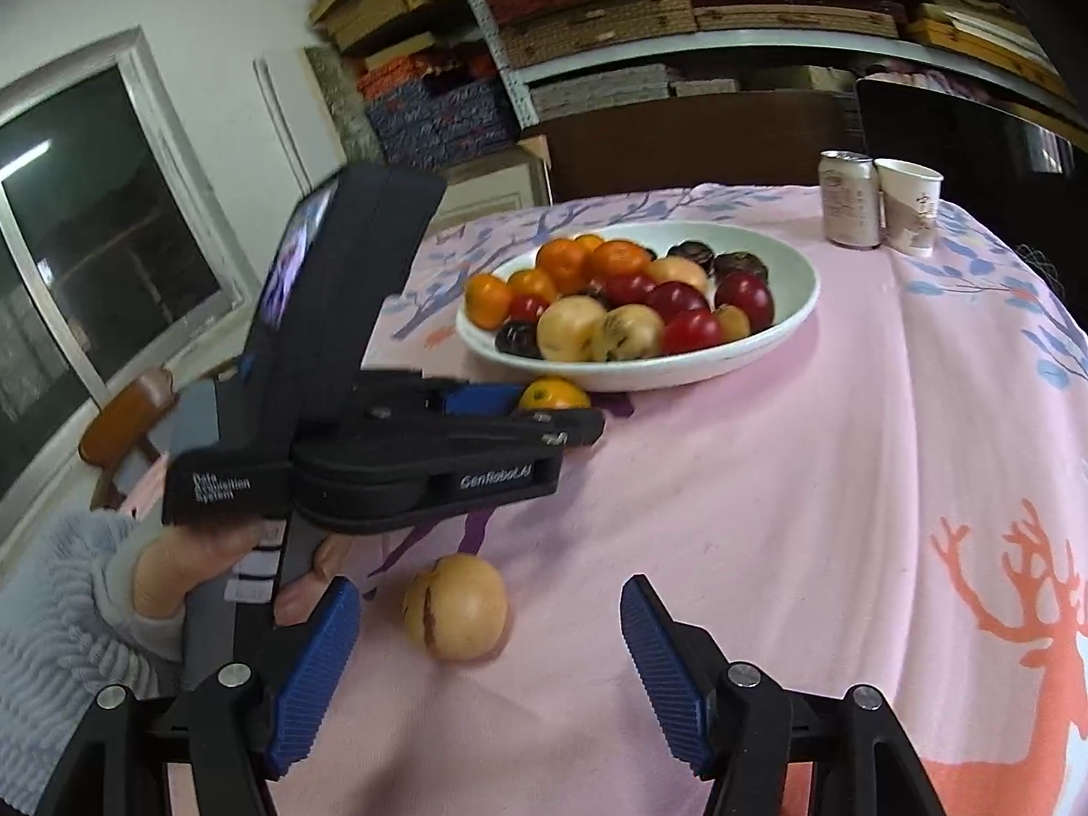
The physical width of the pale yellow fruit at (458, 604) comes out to 1.5 in.
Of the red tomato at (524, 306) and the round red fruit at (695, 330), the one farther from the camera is the red tomato.
